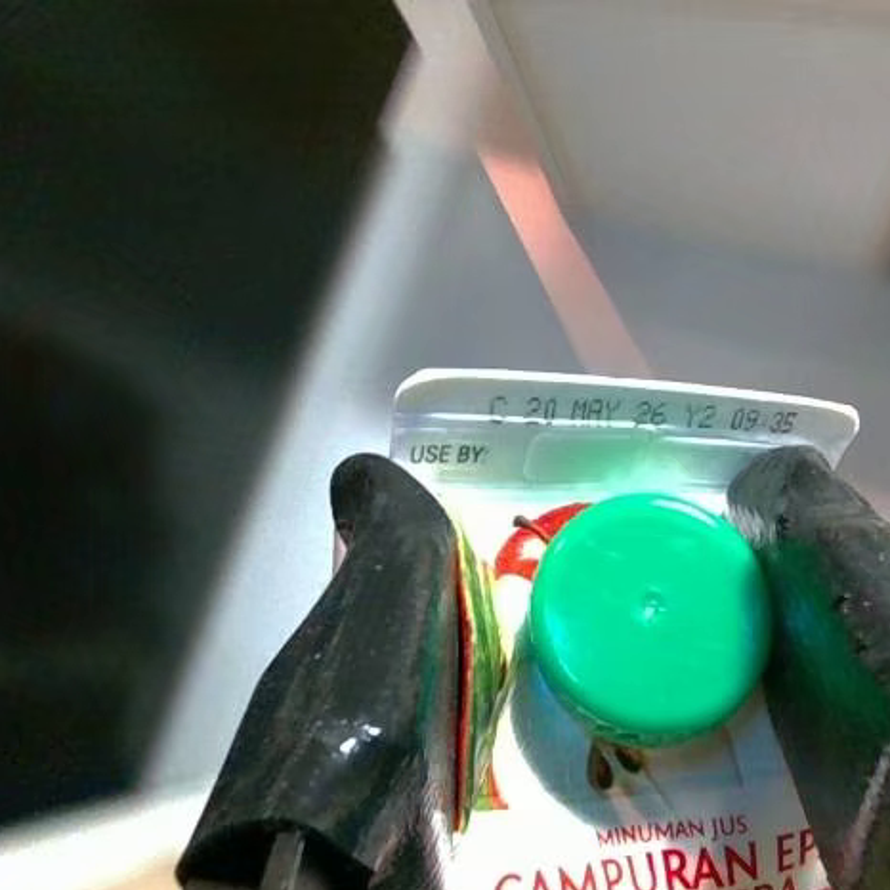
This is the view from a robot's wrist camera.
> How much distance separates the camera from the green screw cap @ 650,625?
Around 0.080 m.
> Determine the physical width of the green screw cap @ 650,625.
Around 0.025 m.
